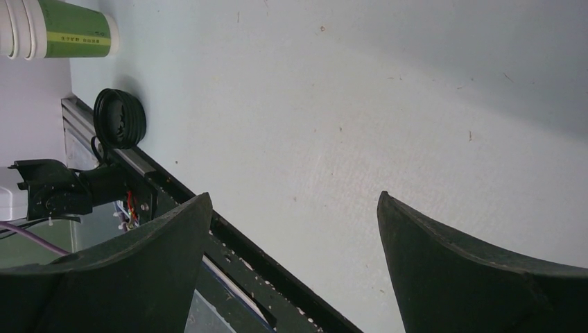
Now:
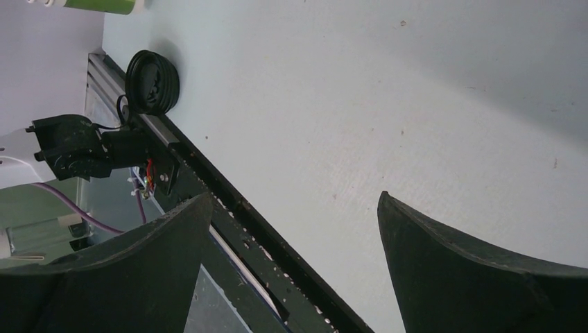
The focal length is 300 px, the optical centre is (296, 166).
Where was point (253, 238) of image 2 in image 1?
[232, 251]
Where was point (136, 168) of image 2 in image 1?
[119, 203]
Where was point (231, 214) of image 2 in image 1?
[209, 232]
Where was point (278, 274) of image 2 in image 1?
[260, 282]
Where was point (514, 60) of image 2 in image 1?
[418, 47]
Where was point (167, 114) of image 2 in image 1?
[138, 145]
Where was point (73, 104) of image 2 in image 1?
[54, 148]
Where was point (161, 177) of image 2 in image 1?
[142, 207]
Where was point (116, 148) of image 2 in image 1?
[95, 186]
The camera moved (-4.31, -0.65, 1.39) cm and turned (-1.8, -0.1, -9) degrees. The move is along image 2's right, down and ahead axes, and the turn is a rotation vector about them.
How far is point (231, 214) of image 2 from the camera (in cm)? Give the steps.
In image 1: (209, 232)
Lens distortion: small
Without the rotation = (209, 232) rotated by (1.8, 0.1, 9) degrees = (202, 208)
Disparity in x = 202 − 231 = -29 px
Pixels from centre = 202 − 296 = -94 px
Depth = (focal length × move right − pixels from centre × move ahead) / disparity = (300 × (-4.31) − (-94) × 1.39) / (-29) = (-1293 − (-130.66)) / (-29) = -1162.34 / (-29) = 40.1 cm
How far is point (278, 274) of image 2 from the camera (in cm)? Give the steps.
In image 1: (260, 282)
Lens distortion: small
Without the rotation = (260, 282) rotated by (1.8, 0.1, 9) degrees = (244, 264)
Disparity in x = 244 − 278 = -34 px
Pixels from centre = 244 − 296 = -52 px
Depth = (focal length × move right − pixels from centre × move ahead) / disparity = (300 × (-4.31) − (-52) × 1.39) / (-34) = (-1293 − (-72.28)) / (-34) = -1220.72 / (-34) = 35.9 cm
